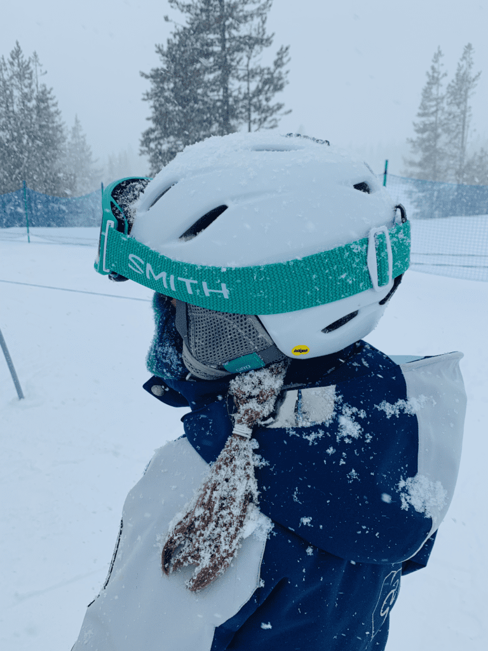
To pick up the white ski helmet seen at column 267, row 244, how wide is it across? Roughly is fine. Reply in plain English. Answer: The white ski helmet seen at column 267, row 244: about 21 cm.
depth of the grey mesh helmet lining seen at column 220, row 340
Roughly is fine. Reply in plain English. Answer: Approximately 43 cm.
